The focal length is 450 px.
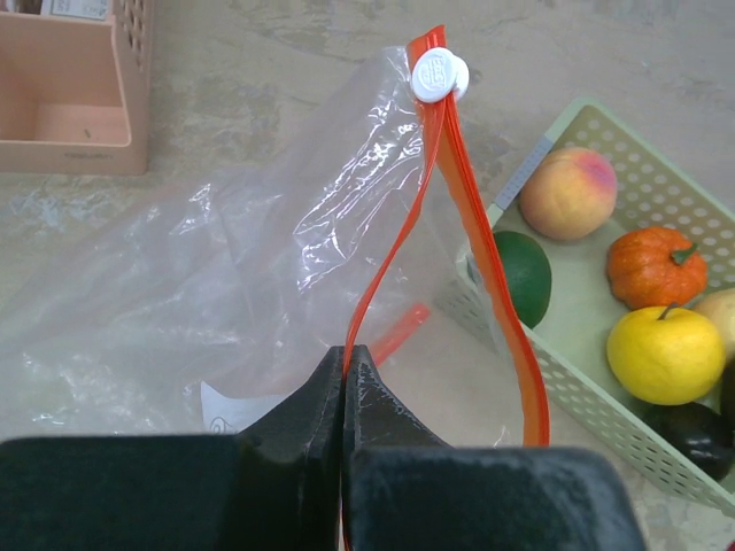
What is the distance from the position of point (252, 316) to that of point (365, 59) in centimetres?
27.4

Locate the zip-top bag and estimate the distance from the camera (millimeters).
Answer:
(231, 288), 341 millimeters

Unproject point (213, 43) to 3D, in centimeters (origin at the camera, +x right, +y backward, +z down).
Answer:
(-14.6, -40.2, -21.5)

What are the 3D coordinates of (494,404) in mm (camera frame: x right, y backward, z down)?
(99, -366, 103)

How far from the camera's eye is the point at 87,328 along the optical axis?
313 millimetres

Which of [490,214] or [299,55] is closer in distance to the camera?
[490,214]

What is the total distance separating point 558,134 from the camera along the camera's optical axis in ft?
1.15

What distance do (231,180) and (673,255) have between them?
379mm

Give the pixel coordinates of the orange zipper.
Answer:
(513, 346)

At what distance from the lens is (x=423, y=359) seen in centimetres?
36.4

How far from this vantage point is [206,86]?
0.39 meters

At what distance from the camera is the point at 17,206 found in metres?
0.33

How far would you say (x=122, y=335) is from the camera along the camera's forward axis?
31.5 centimetres

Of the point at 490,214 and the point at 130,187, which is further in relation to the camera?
the point at 130,187

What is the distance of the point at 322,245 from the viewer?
0.37 meters

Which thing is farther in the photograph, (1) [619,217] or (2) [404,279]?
(1) [619,217]

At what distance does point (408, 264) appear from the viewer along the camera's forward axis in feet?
1.22

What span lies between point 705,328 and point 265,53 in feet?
1.43
